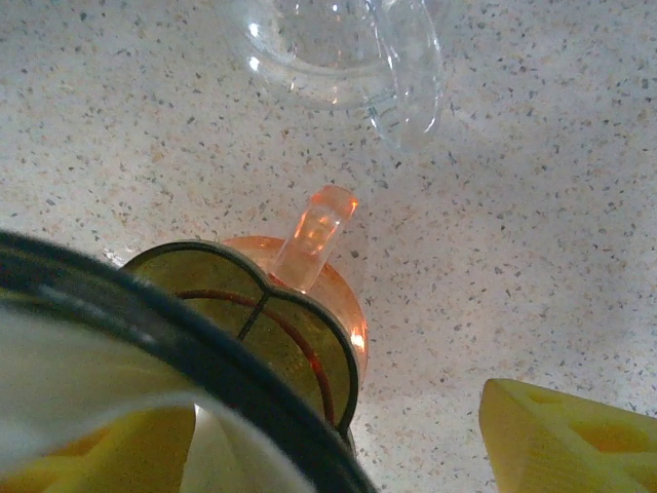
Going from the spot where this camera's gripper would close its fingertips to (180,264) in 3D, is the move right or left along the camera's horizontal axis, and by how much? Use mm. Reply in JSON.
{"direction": "left", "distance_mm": 41}

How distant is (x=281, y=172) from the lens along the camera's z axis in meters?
0.197

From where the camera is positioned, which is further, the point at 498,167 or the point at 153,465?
the point at 498,167

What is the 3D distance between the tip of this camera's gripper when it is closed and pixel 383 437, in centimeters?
12.8

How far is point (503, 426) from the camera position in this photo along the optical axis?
8.2cm

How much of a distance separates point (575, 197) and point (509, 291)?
0.182 ft

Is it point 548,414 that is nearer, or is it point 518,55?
point 548,414

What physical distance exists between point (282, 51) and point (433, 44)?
7.3cm

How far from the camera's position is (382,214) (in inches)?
7.76

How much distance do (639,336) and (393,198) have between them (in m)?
0.140

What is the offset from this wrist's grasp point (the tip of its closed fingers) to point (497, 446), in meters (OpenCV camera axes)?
(0.034, 0.007, -0.008)

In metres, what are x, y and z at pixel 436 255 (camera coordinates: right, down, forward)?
(0.052, 0.002, 0.198)

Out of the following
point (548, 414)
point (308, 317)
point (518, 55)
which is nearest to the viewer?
point (548, 414)

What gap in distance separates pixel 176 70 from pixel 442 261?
0.161 meters

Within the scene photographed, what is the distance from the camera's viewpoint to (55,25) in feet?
0.642

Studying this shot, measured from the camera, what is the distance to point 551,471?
0.065 m

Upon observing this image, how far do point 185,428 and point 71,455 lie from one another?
29mm

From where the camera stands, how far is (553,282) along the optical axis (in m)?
0.197

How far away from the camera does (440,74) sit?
0.634 feet

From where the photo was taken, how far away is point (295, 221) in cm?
19.8

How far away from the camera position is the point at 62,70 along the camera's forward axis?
0.197 metres

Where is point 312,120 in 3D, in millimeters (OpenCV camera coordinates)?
(-8, -63, 196)

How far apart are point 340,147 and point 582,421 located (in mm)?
155

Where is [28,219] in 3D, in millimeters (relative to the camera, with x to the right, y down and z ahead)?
(-152, -16, 201)

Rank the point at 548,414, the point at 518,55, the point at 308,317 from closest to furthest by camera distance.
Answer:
the point at 548,414
the point at 308,317
the point at 518,55

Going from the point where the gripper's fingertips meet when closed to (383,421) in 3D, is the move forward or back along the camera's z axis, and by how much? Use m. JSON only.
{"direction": "forward", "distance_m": 0.109}
